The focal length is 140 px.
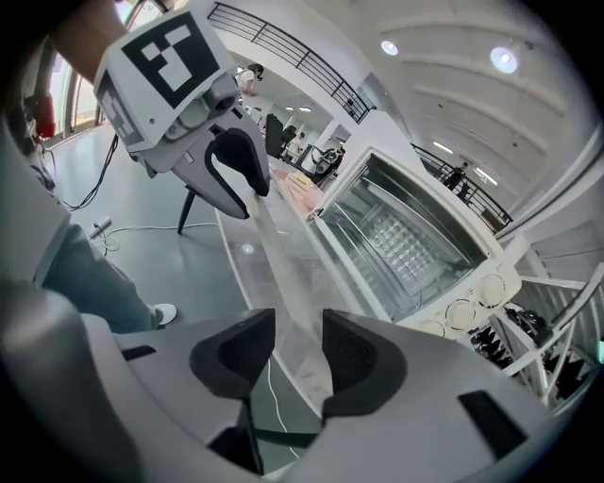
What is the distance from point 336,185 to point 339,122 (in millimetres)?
5628

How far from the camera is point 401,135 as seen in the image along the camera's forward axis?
3.022m

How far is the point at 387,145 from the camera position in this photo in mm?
3341

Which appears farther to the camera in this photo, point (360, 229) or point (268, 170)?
point (360, 229)

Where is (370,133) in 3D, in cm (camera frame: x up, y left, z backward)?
(342.0, -223.8, -370.5)

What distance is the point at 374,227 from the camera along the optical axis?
502 millimetres

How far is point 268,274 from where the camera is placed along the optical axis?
0.664 ft

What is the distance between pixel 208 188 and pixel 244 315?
0.115 metres

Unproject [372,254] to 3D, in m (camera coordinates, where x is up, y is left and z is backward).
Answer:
(-0.052, -0.259, -0.485)

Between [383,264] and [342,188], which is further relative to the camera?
[383,264]

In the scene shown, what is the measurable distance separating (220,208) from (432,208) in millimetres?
336

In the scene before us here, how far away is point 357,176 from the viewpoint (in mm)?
326

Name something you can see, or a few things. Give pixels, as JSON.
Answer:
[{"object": "wire metal rack", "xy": [407, 244]}, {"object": "toaster oven", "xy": [495, 283]}]

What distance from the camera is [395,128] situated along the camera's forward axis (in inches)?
122.38

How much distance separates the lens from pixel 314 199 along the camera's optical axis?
0.524 m

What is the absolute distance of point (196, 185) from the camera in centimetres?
10.7

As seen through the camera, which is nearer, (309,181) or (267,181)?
(267,181)

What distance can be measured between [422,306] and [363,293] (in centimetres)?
12.1
